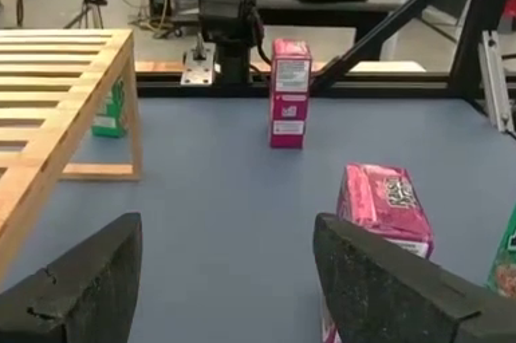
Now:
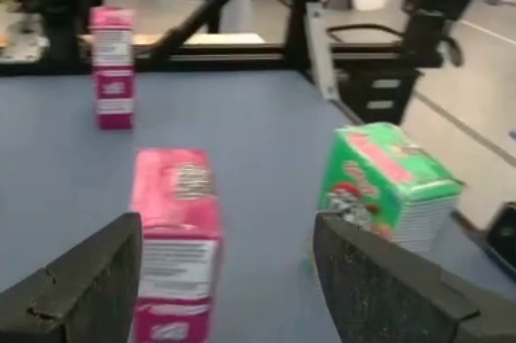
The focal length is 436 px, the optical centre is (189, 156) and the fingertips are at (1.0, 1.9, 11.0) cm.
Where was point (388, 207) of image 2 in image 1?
out of view
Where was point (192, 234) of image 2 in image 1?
[406, 236]
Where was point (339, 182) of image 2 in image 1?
out of view
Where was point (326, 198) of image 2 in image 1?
out of view
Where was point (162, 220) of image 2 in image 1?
[378, 223]
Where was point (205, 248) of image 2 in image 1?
[417, 248]
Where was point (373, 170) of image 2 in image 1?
out of view
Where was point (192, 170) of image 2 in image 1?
[398, 184]
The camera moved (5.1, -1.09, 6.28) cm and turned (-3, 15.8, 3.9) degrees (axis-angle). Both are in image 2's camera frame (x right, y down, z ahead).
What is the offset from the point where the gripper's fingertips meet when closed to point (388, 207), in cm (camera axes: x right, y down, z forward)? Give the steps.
In image 1: out of view, so can't triangulate
Depth: about 24.8 cm
Right of the camera = (x - centre x) * depth / focal length = (388 - 189) * 24.8 / 436 = 11.3 cm
Down from the camera = (y - centre y) * depth / focal length = (207 - 156) * 24.8 / 436 = 2.9 cm
From the fingertips = (right, down, depth) - fingertips = (11.3, 2.9, 24.8) - (1.0, 1.9, 11.0) = (10.3, 1.0, 13.8) cm
Between the fingers? no
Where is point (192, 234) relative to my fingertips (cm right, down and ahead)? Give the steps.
In image 1: (406, 236)
Lens distortion: small
Without the rotation = (406, 236) rotated by (3, -15.8, -3.9) degrees = (274, 197)
Shift in x = 274 - 192 = 82 px
Pixels from centre = 274 - 189 = 85 px
Depth = (focal length * move right - pixels from centre * move ahead) / shift = (436 * 5.1 - 85 * 6.28) / 82 = (2223.6 - 533.8) / 82 = 1689.8 / 82 = 20.6 cm
Right of the camera = (x - centre x) * depth / focal length = (192 - 189) * 20.6 / 436 = 0.1 cm
Down from the camera = (y - centre y) * depth / focal length = (234 - 156) * 20.6 / 436 = 3.7 cm
From the fingertips = (right, down, depth) - fingertips = (0.1, 3.7, 20.6) - (1.0, 1.9, 11.0) = (-0.9, 1.8, 9.6) cm
Between the fingers? no
